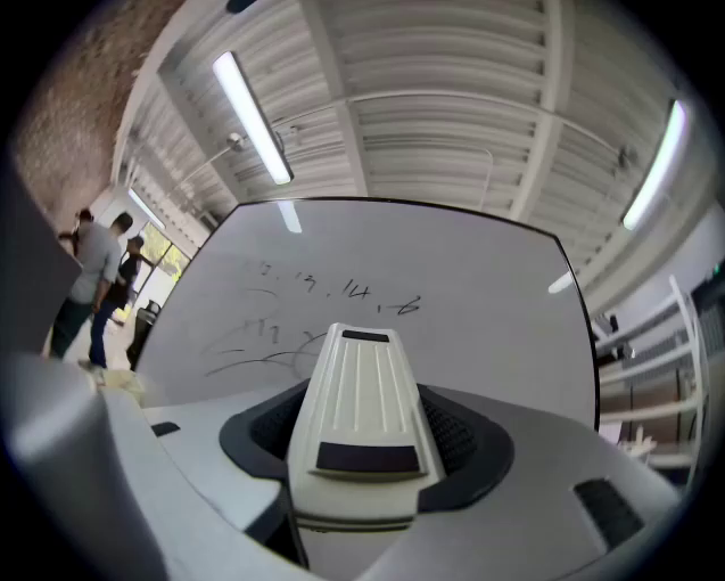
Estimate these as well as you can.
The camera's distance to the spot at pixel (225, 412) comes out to 0.205 m.
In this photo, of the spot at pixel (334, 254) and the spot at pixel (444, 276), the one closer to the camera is the spot at pixel (444, 276).
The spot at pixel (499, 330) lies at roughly 0.243 m from the camera.
